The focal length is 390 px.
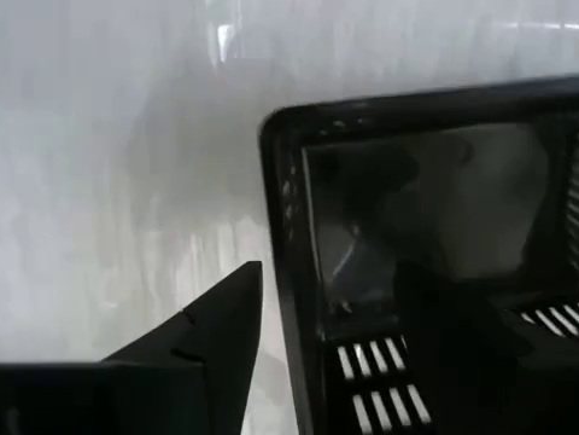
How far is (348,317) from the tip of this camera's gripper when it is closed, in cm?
7.1

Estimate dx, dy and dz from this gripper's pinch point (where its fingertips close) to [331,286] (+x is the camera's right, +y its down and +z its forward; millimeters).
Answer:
(4, 11, 61)

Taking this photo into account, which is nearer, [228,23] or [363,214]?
[228,23]

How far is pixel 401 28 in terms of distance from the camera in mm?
143

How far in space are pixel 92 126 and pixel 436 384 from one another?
0.14 metres

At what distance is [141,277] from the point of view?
16.3 centimetres

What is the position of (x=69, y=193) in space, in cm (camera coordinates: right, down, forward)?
(-8.3, -0.9, 15.2)

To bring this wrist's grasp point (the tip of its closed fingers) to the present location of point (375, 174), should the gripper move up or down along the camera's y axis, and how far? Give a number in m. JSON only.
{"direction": "up", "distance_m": 0.036}

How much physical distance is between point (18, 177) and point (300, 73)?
0.11 m

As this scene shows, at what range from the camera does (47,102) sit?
0.14 meters

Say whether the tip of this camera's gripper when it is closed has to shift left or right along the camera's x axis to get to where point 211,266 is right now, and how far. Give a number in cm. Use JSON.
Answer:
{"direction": "left", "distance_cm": 4.6}

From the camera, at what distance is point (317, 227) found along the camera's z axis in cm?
16.2

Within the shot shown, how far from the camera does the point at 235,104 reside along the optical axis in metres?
0.15

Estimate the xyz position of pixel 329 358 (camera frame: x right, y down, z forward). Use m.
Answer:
(0.018, 0.061, 0.170)

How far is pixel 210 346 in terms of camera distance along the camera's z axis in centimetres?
6.2

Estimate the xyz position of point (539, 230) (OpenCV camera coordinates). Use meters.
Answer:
(0.112, 0.006, 0.170)

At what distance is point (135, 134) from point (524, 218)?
0.538ft

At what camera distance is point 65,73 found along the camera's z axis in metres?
0.14

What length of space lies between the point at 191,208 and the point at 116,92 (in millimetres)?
49

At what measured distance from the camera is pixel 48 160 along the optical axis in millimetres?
148

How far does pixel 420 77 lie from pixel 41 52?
0.14m

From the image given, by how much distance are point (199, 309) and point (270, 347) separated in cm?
10.8

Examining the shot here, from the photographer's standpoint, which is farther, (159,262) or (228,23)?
(159,262)

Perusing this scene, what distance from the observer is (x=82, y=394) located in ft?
0.12
